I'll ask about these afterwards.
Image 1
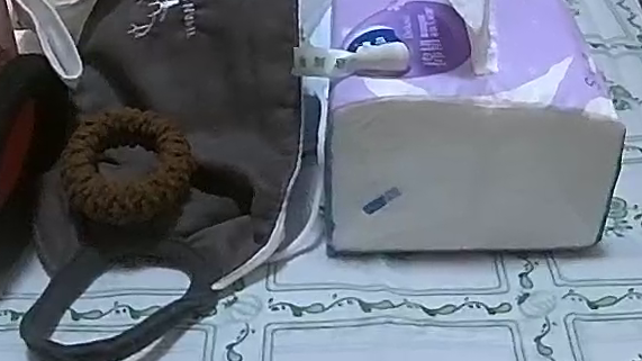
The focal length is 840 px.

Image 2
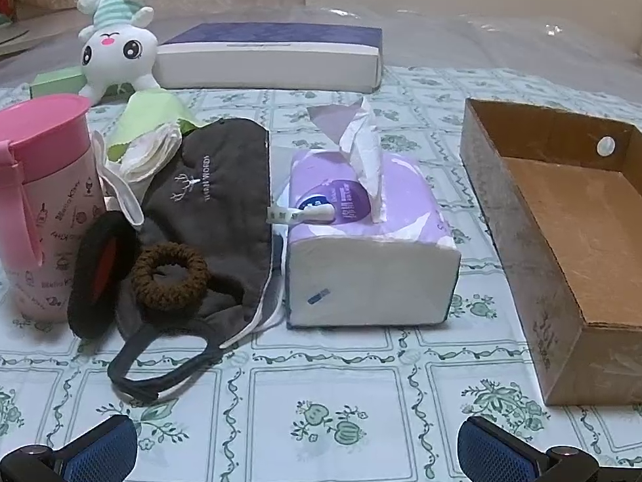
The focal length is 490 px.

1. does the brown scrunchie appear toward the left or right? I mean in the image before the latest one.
left
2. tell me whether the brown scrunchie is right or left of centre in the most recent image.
left
